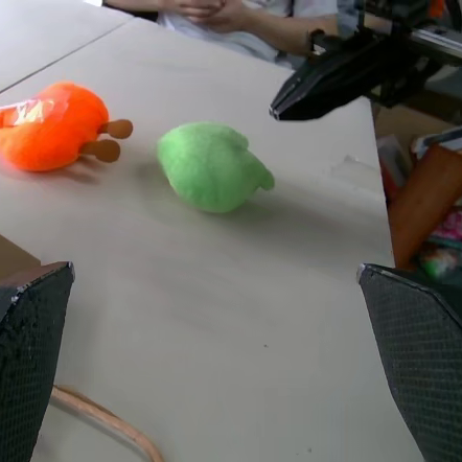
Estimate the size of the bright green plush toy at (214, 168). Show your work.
Real span ≈ 7.7 cm
Edge pixels: (190, 123), (236, 207)
Apparent span = √((236 − 190)² + (207 − 123)²) = 96 px
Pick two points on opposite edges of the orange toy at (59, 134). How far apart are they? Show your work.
Real span ≈ 6.9 cm
Edge pixels: (53, 84), (64, 165)
Apparent span = √((64 − 53)² + (165 − 84)²) = 82 px
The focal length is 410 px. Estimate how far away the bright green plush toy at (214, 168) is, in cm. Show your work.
Distance = focal length × real span / apparent span = 410 × 7.7 / 96 = 32.9 cm
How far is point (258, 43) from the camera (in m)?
0.924
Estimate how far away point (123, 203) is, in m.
0.326
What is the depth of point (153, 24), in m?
0.710
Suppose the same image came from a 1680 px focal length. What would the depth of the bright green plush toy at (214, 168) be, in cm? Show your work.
Distance = focal length × real span / apparent span = 1680 × 7.7 / 96 = 134.8 cm
